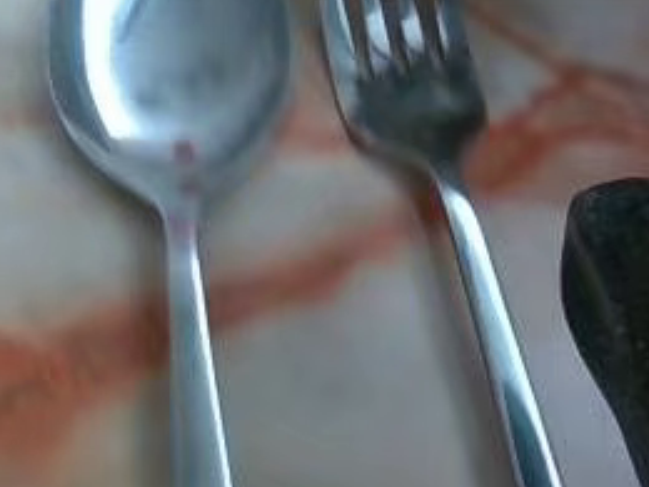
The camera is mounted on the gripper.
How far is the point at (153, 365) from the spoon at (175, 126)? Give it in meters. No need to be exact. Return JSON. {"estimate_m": 0.04}
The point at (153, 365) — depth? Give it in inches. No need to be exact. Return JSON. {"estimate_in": 6}
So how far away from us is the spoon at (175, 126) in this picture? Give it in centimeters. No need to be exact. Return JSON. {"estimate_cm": 16}
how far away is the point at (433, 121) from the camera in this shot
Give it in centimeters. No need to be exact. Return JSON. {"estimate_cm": 17}
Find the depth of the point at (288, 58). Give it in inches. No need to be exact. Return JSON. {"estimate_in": 7}
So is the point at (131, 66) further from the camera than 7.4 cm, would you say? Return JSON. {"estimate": true}
